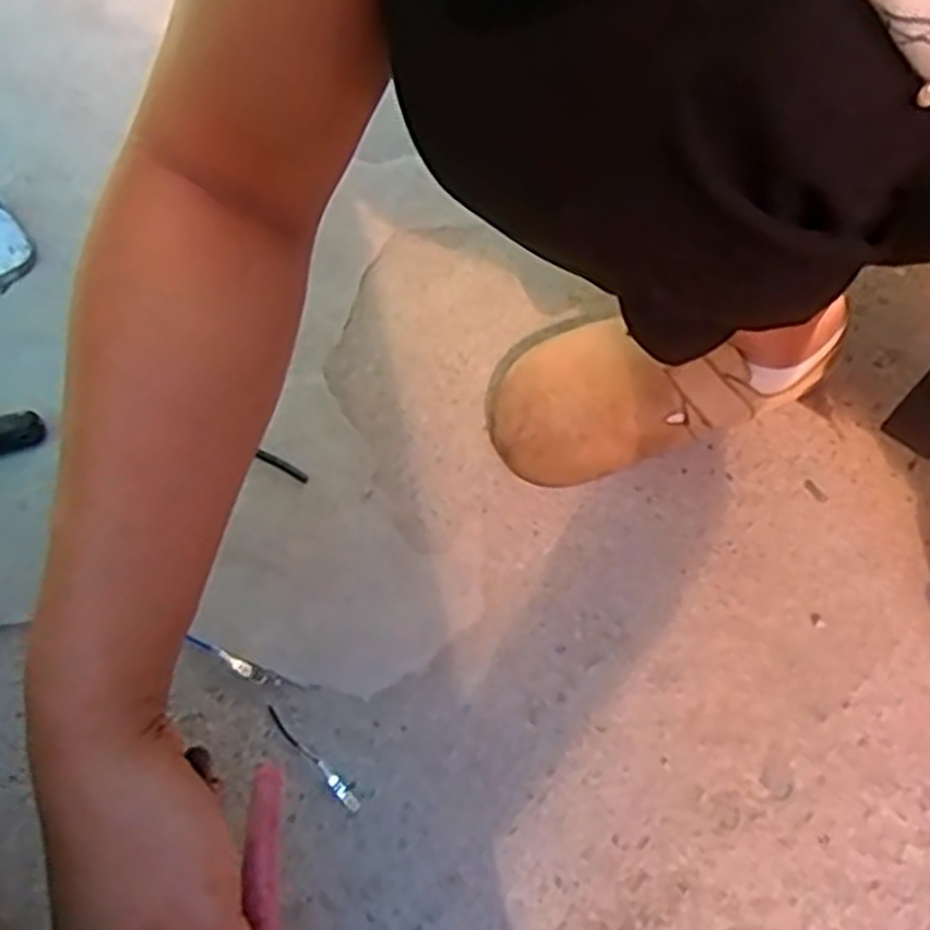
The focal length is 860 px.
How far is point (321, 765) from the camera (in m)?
0.47
